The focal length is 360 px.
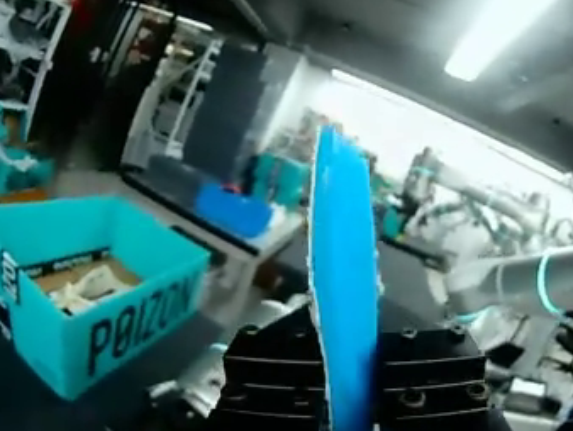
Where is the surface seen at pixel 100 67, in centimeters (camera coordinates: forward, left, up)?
(339.6, 216.2, 154.1)

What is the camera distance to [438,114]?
4.651 m

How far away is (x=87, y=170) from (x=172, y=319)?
155.79 inches

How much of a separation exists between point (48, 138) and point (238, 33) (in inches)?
129.81

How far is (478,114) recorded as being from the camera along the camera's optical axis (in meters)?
4.351

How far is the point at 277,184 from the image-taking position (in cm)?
208.0

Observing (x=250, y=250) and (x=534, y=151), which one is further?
(x=534, y=151)

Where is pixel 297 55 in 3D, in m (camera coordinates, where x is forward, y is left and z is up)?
(5.147, -0.112, 2.450)

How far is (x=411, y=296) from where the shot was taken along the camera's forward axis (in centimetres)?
160.5

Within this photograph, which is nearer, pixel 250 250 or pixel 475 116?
pixel 250 250

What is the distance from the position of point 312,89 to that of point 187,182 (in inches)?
154.04

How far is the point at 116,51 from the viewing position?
3499mm

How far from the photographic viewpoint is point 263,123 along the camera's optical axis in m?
2.023

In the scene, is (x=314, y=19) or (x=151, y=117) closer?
(x=151, y=117)

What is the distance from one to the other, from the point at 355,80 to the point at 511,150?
8.346 feet

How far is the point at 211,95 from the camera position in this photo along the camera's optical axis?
1.908 meters

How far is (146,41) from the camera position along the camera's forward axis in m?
3.903
